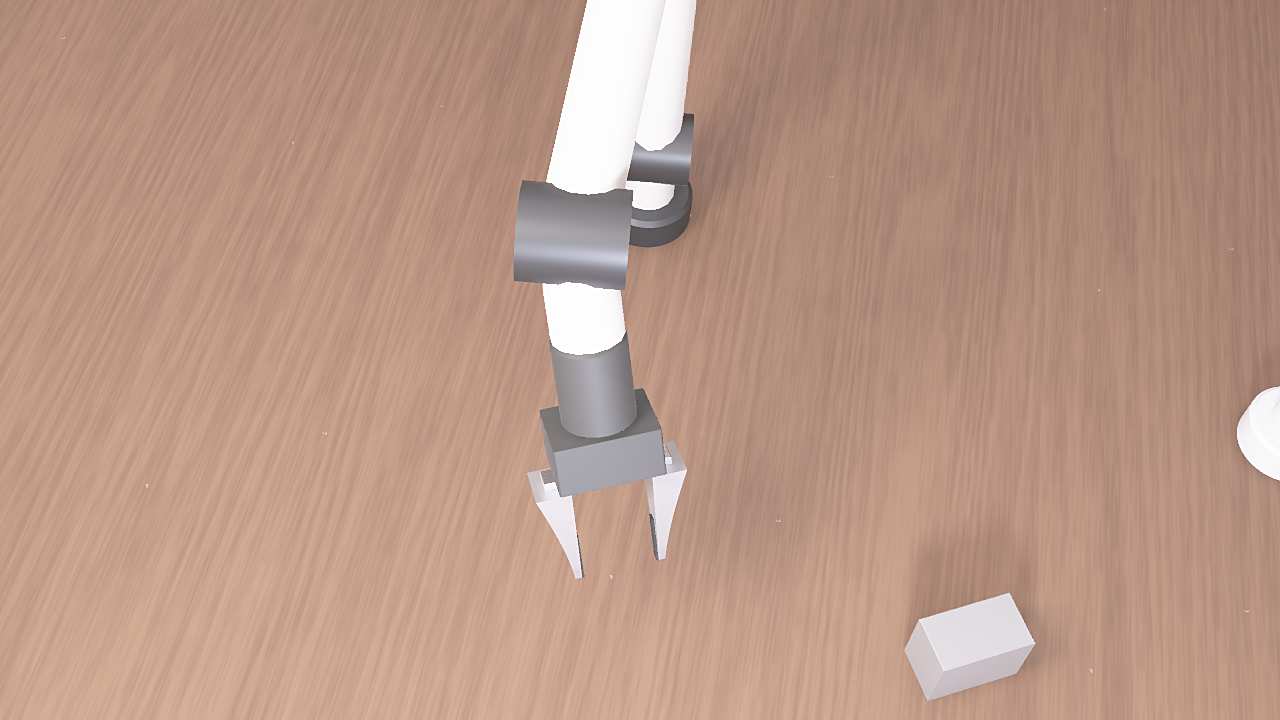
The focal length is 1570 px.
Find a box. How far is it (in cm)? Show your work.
Pixel: (969, 646)
Endpoints: (911, 663), (1027, 627)
Apparent size = sqrt((1027 - 911)^2 + (663 - 627)^2) = 121 px
True size: about 8.9 cm
Distance = focal length * true size / apparent size = 1570 * 8.9 / 121 = 115.5 cm
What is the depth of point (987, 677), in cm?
117.0
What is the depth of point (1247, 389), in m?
1.350
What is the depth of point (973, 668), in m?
1.141
